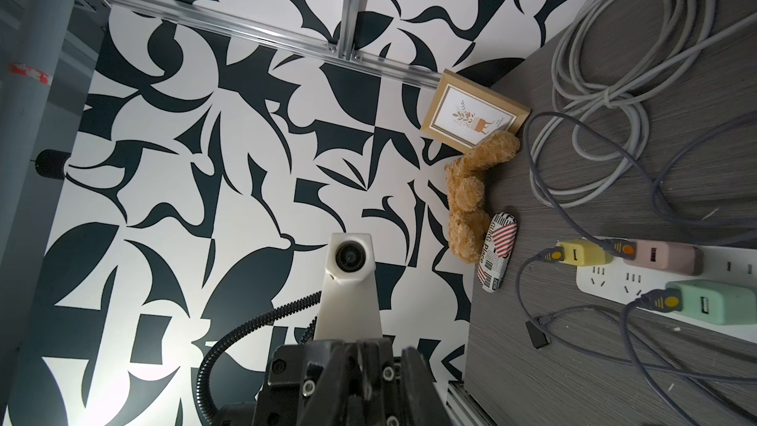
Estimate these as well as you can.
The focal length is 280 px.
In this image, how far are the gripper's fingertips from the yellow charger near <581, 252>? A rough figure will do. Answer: Approximately 35 cm.
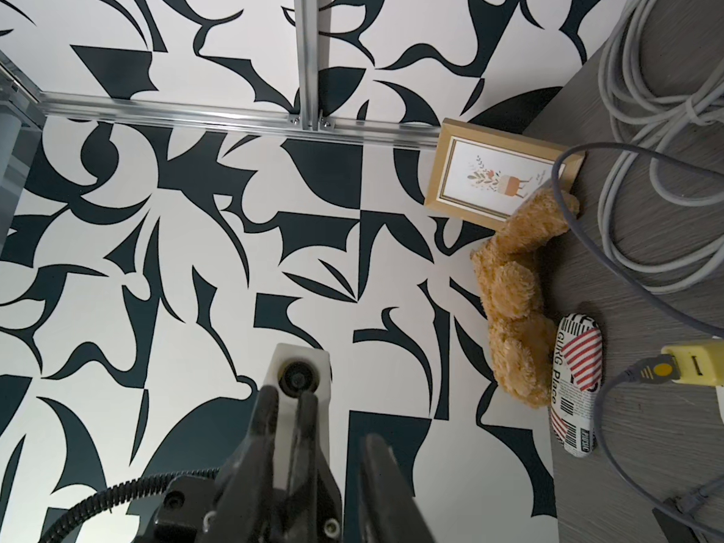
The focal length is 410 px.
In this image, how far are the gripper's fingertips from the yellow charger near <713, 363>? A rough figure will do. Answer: Approximately 33 cm.
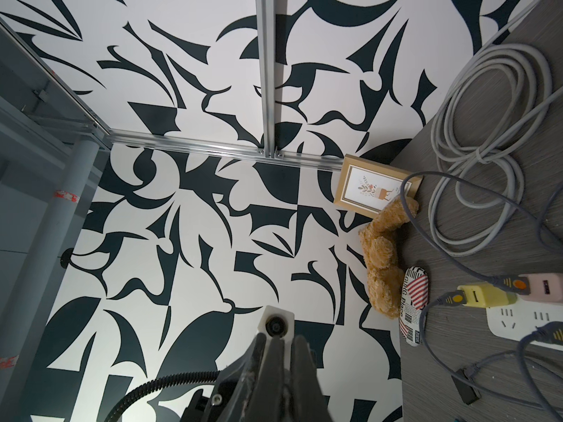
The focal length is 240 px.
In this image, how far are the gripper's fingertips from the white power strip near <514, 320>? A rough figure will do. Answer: Approximately 36 cm.
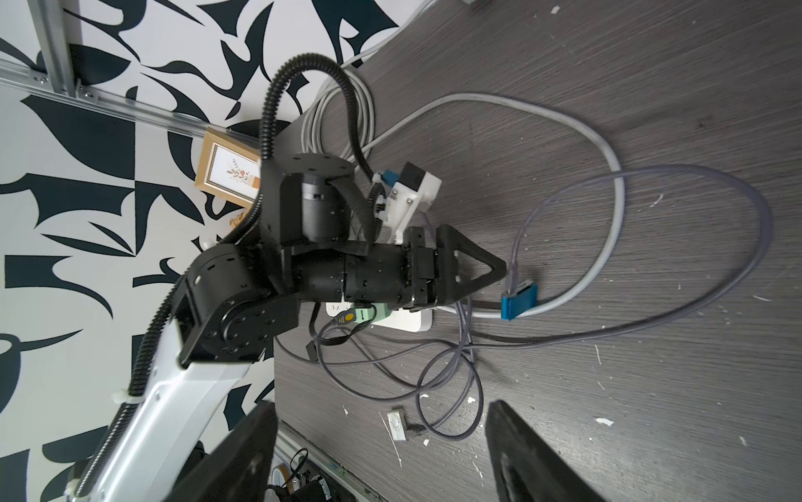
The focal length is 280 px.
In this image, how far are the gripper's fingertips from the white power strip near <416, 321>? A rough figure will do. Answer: Approximately 30 cm.
